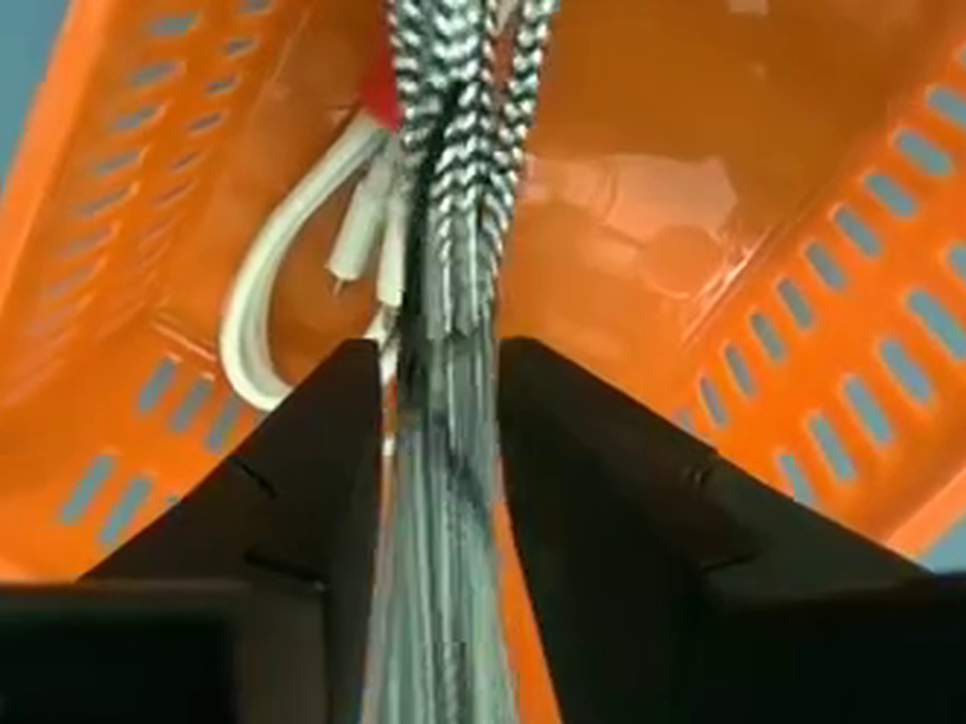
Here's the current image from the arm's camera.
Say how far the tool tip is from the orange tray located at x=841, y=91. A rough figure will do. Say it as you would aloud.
Eight centimetres
